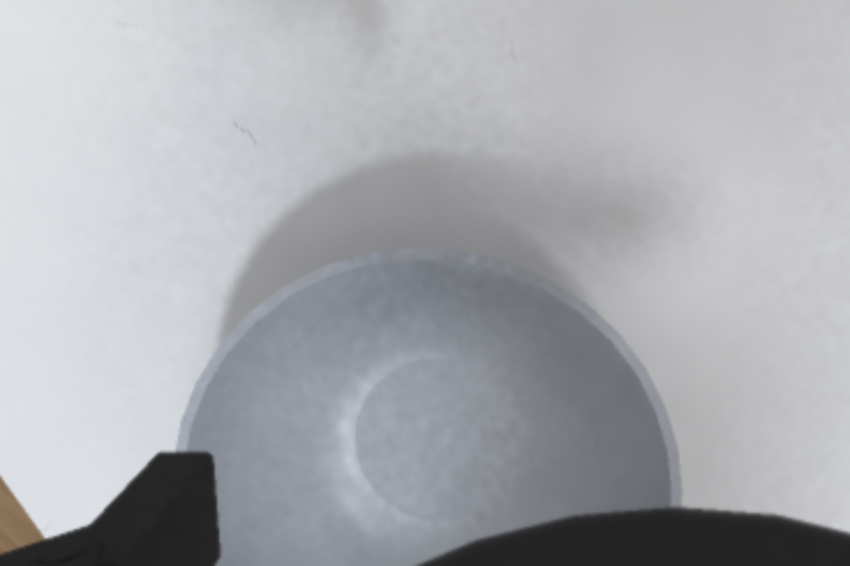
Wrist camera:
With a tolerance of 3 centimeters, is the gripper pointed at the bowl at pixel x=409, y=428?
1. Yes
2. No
2
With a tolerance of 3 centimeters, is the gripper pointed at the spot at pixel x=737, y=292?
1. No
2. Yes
1
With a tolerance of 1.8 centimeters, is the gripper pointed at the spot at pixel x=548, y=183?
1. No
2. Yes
1
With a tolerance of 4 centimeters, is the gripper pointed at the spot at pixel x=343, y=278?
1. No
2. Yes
1
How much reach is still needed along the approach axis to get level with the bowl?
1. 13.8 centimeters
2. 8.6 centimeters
1
